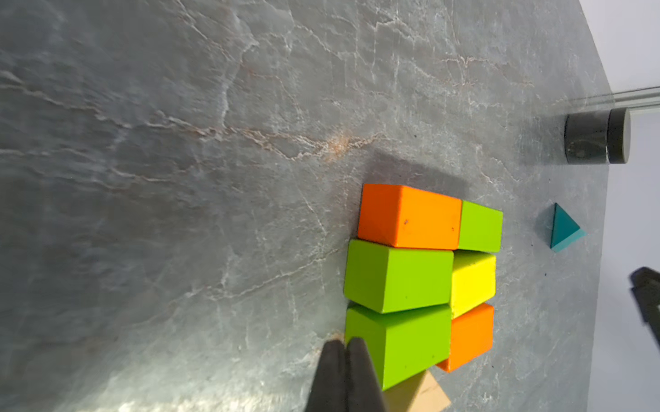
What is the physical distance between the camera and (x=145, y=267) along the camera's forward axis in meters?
0.114

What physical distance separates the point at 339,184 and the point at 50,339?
0.124m

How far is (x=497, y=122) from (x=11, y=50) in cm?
31.5

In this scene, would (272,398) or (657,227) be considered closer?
(272,398)

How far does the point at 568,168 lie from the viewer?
1.390 feet

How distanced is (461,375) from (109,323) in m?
0.258

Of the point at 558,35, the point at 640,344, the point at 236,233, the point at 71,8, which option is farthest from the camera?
the point at 640,344

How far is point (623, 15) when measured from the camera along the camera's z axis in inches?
17.86

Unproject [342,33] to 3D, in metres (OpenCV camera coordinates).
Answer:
(0.007, -0.088, 0.160)

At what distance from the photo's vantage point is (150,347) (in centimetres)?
11.7

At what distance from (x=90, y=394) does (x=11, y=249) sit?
0.167ft

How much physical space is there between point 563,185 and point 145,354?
49.3 cm

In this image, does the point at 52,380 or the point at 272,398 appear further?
the point at 272,398

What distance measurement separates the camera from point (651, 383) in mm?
527

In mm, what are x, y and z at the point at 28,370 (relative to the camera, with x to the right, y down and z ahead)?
(-91, 46, 97)

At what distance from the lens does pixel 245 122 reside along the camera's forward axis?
132 mm

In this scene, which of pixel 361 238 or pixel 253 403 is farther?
pixel 361 238

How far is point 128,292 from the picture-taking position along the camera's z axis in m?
0.111

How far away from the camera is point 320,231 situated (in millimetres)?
161

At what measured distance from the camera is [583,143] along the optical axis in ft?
1.284

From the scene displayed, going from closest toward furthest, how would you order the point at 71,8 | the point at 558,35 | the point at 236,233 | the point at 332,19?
the point at 71,8
the point at 236,233
the point at 332,19
the point at 558,35

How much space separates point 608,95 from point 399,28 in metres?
0.640

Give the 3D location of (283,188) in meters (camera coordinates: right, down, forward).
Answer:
(-0.022, -0.008, 0.146)
